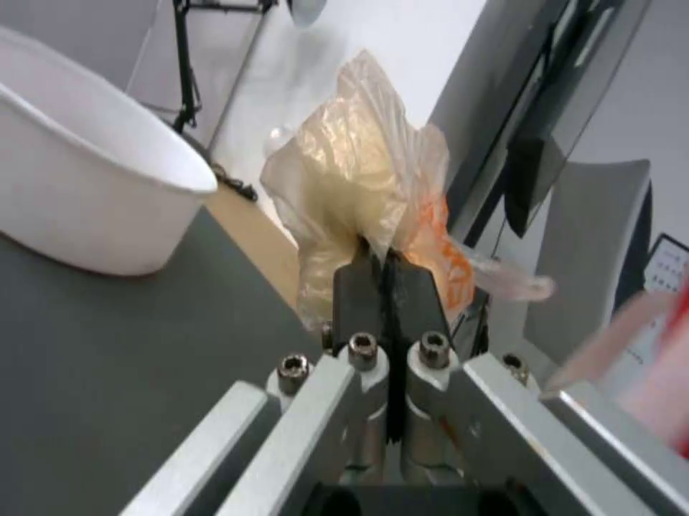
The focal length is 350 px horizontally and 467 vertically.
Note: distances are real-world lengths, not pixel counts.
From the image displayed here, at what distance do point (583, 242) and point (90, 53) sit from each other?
1859mm

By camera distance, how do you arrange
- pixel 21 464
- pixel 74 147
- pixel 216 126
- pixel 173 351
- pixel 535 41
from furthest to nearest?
1. pixel 216 126
2. pixel 535 41
3. pixel 173 351
4. pixel 74 147
5. pixel 21 464

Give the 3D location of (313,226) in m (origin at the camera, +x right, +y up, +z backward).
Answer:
(-0.013, 0.010, -0.142)

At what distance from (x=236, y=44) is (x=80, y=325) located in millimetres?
857

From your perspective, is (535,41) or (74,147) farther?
(535,41)

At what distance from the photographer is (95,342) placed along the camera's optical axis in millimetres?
290

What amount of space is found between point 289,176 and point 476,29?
747 mm

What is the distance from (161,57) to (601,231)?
1.681 meters

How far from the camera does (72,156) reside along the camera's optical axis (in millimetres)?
268

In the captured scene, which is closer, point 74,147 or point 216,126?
point 74,147

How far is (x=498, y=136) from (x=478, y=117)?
189mm

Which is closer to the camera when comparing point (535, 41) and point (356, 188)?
point (356, 188)

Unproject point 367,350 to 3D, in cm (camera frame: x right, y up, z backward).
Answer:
(0.6, -1.8, -9.3)

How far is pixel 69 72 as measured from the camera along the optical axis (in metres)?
0.408

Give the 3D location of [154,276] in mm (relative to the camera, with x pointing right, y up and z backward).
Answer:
(-220, -16, -403)

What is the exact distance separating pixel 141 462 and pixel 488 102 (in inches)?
39.43

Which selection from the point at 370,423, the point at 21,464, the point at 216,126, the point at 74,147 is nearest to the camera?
the point at 370,423

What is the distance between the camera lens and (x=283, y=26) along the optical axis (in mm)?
956

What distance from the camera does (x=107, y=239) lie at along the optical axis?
0.312 m

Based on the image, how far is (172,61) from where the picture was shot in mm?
1092

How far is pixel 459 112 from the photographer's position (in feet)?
2.807

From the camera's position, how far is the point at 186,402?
30.3 cm

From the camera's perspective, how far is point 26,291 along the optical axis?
284 millimetres
